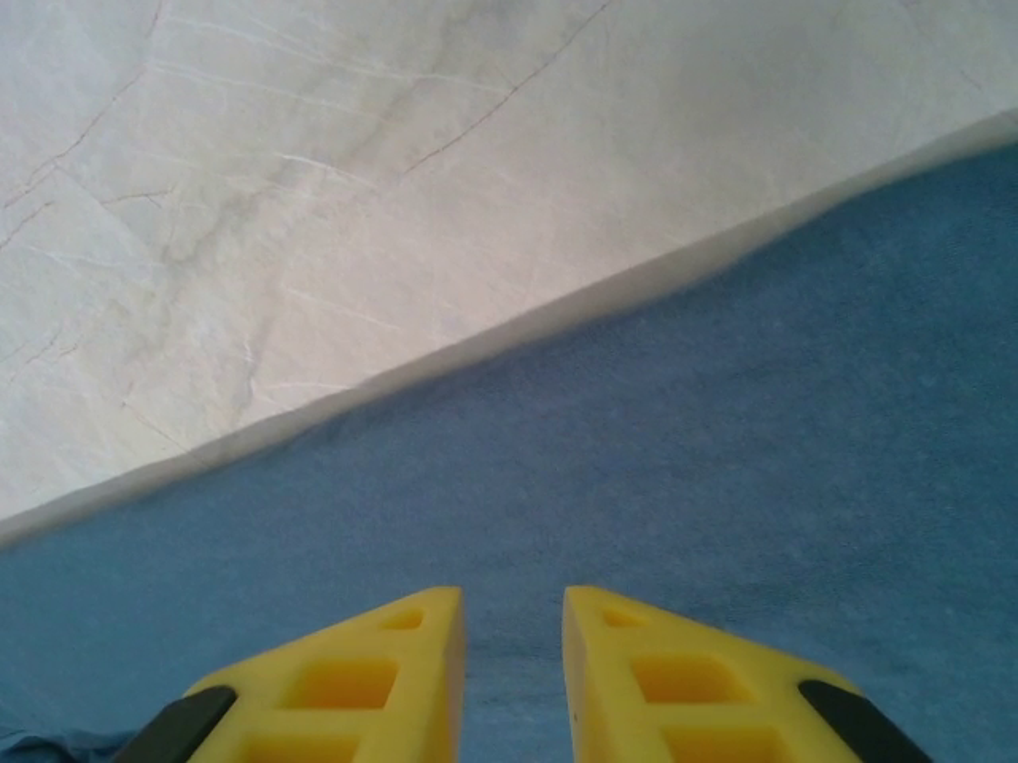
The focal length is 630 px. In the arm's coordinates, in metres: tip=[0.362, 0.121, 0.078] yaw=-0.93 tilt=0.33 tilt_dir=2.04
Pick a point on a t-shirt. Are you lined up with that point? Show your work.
T-shirt: at (716, 414)
Spot straight below the gripper: (597, 425)
Offset right in the image: about 0.026 m
Offset up in the image: about 0.007 m
Image right, in the arm's axes = (cos(yaw), sin(yaw)) = (cos(-0.93), sin(-0.93)) = (0.598, -0.802)
Image up, in the arm's axes = (-sin(yaw), cos(yaw)) = (0.802, 0.598)
Move = offset right * image right + offset up * image up = 0.026 * (0.598, -0.802) + 0.007 * (0.802, 0.598) = (0.021, -0.017) m
Target = tip + move = (0.362, 0.121) + (0.021, -0.017) = (0.383, 0.104) m
Length of the move = sqrt(0.021^2 + (-0.017)^2) = 0.027 m
Lined up (within 0.02 m)? 0.027 >= 0.02, so no
